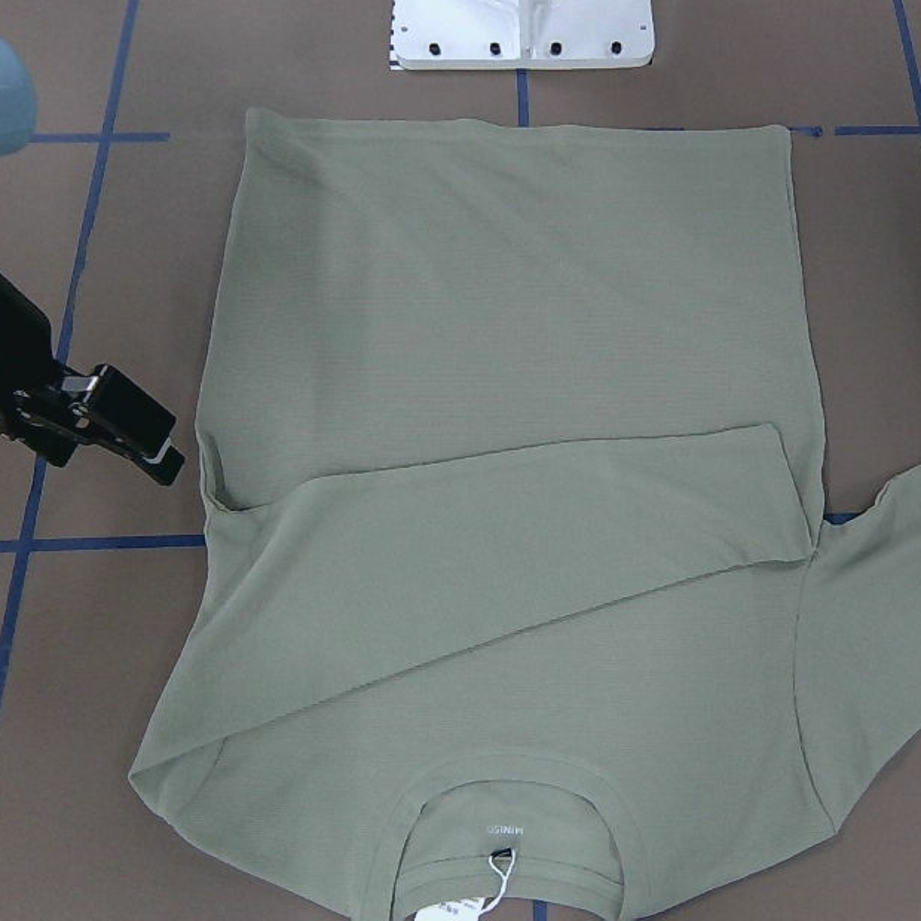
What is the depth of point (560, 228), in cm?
95.4
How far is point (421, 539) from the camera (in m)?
0.821
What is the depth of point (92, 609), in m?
0.790
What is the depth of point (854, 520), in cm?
83.3
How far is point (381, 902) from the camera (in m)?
0.707
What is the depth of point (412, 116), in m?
1.007
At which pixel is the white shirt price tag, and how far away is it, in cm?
(458, 908), 71.4 cm
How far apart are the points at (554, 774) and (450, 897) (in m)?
0.108
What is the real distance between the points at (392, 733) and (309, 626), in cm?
10.5
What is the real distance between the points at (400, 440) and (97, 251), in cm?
33.7
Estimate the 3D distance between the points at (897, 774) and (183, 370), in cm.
66.5
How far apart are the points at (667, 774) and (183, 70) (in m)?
0.799
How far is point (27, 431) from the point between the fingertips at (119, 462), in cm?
5.7
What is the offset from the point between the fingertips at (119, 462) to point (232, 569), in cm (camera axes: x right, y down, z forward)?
2.8, 9.1, 12.7
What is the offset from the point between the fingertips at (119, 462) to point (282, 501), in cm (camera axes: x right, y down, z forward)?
5.6, 4.2, 16.2
